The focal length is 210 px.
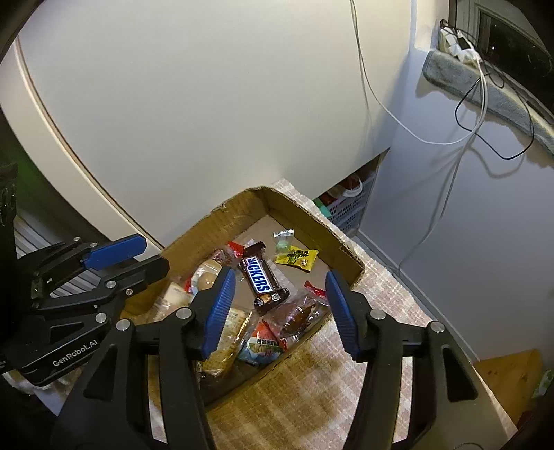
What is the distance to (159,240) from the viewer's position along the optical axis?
272 millimetres

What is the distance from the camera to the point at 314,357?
0.190 m

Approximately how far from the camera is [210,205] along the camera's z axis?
0.295m

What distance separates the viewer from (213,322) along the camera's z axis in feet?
0.252

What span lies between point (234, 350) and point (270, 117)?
274mm

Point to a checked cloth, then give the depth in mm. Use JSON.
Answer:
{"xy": [388, 287], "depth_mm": 218}

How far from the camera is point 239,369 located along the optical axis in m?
0.186

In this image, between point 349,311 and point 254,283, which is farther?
point 254,283

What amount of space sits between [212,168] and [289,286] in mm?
172

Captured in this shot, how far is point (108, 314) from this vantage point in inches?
2.99

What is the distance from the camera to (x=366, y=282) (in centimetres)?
22.6

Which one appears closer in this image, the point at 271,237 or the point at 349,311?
the point at 349,311

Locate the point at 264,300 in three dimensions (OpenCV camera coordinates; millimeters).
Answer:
(-15, 86, 215)

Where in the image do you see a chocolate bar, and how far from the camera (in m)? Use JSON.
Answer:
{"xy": [261, 277], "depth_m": 0.222}

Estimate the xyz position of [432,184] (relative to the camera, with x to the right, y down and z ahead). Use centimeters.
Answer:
(42.6, -9.8, 47.0)

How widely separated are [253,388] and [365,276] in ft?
0.597

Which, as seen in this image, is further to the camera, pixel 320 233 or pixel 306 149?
pixel 306 149

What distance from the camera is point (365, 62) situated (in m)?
0.266

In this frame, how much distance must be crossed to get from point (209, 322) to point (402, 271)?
3.022 feet

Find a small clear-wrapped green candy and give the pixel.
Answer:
[283, 240]
